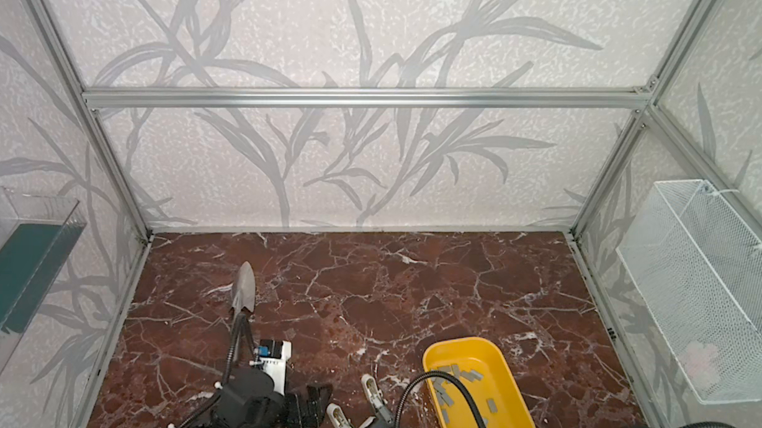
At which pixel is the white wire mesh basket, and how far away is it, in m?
(748, 345), 0.620 m
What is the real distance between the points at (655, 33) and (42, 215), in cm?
123.8
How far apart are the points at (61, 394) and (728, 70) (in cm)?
139.8
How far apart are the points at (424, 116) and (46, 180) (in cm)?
79.1
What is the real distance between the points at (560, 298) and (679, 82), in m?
0.506
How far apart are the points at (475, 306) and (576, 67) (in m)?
0.550
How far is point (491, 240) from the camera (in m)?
1.225
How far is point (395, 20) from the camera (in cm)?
86.8
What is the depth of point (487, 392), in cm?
94.5
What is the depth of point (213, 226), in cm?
126.9
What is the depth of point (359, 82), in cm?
96.3
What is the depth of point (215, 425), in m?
0.634
